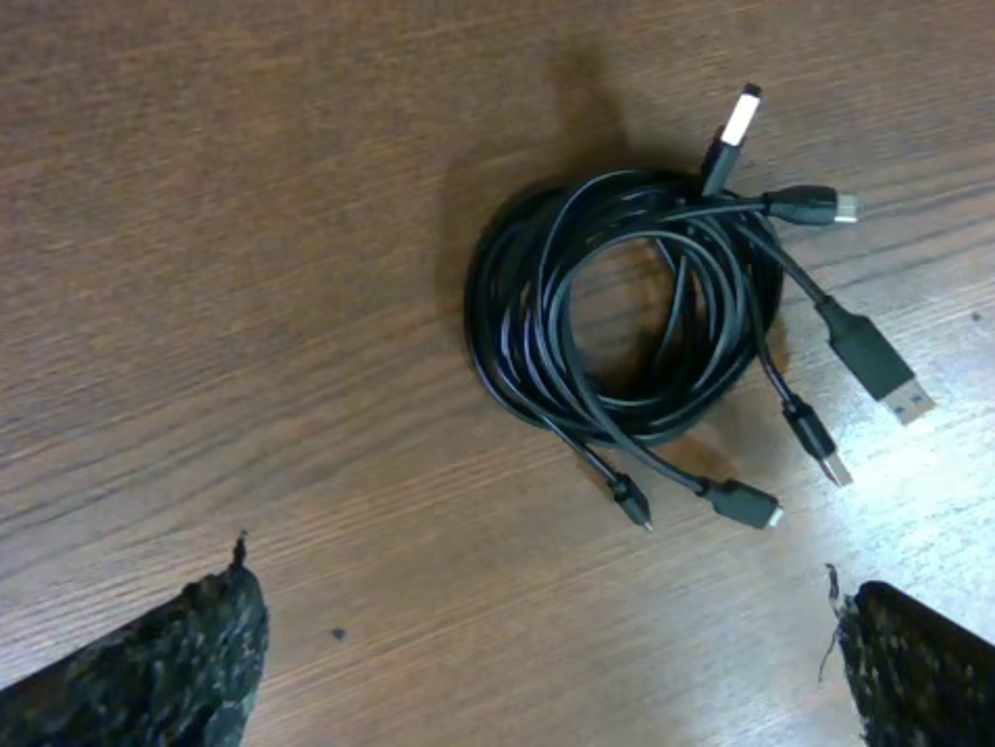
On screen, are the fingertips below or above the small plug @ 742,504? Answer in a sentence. In the camera image, the fingertips are below the small plug @ 742,504.
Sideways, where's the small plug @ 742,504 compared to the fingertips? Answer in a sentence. The lateral move that lines the hand up with the small plug @ 742,504 is 5.6 centimeters right.
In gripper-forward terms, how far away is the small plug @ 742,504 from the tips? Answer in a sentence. The axial distance from the jaws to the small plug @ 742,504 is 10.7 centimeters.
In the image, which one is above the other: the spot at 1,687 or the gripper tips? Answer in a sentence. The gripper tips appear above the spot at 1,687 in the image.
